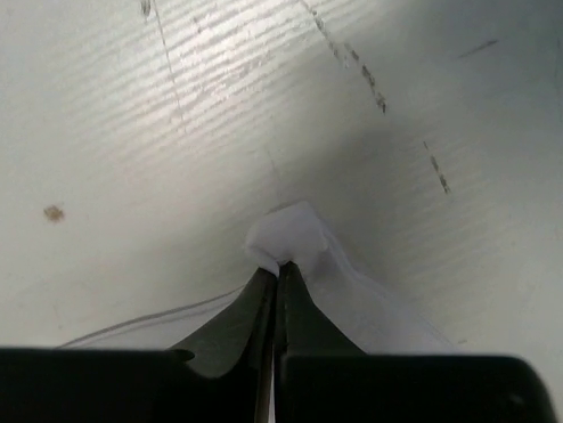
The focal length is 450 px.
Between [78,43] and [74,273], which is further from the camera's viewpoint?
[74,273]

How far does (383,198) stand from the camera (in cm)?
14.1

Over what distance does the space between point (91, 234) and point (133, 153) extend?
3.3cm

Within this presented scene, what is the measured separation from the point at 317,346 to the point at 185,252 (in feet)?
0.27

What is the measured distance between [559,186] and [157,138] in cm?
12.6

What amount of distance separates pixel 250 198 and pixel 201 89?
1.43 inches

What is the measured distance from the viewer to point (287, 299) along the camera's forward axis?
10.7cm

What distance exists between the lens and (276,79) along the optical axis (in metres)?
0.13

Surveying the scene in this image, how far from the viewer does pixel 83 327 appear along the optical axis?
6.43 inches

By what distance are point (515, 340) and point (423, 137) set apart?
0.08m

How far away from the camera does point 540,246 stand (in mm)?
142

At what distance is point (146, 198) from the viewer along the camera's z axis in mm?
147

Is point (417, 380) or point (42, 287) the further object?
point (42, 287)

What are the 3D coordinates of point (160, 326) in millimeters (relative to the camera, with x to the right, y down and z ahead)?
(-44, 42, 161)

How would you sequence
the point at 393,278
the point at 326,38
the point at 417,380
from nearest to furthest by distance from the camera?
the point at 417,380 → the point at 326,38 → the point at 393,278

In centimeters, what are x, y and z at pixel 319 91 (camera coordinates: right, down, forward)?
(1.1, -3.5, 13.3)

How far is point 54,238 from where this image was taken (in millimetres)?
153

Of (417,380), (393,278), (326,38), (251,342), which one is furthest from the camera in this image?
(393,278)

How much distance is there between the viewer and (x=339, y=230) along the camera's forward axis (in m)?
0.14

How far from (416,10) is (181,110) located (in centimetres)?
7.4

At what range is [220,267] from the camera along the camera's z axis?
0.499 ft

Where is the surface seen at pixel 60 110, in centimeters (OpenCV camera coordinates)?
(-6.8, -3.1, 14.0)

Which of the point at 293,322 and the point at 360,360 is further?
the point at 293,322
